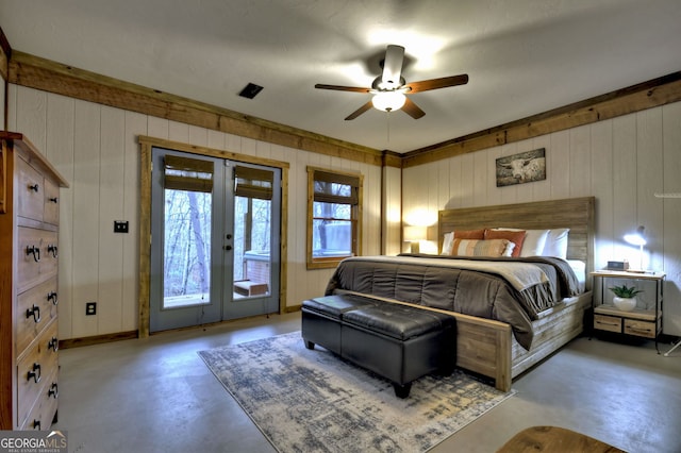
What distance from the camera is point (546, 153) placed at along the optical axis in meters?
3.98

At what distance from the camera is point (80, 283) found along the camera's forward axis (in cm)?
299

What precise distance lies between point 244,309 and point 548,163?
430 cm

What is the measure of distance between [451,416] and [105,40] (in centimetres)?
368

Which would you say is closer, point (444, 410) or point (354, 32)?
point (444, 410)

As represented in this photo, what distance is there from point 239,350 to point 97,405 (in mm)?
1122

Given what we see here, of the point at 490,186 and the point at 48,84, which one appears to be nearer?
the point at 48,84

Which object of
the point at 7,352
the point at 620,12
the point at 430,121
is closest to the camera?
the point at 7,352

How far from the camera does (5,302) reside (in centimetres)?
107

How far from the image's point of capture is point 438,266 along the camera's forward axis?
267 centimetres

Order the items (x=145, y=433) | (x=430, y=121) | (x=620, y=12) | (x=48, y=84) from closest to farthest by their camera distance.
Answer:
(x=145, y=433) → (x=620, y=12) → (x=48, y=84) → (x=430, y=121)

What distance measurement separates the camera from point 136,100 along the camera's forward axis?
3.28 metres

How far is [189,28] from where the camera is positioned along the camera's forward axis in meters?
2.35

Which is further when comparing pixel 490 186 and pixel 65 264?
pixel 490 186

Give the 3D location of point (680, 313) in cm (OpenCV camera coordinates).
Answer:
(329, 84, 302)

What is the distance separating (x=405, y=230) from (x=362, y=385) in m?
3.71

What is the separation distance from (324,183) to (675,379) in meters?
4.15

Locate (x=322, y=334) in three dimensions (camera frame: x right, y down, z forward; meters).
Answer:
(-0.15, 0.91, 2.65)

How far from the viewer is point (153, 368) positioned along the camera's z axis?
249 cm

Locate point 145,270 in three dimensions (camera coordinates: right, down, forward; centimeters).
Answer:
(-206, 47, 330)

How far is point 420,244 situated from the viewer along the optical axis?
5.32 m

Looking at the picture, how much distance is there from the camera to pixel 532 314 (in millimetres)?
2240

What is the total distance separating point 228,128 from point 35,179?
9.06 ft
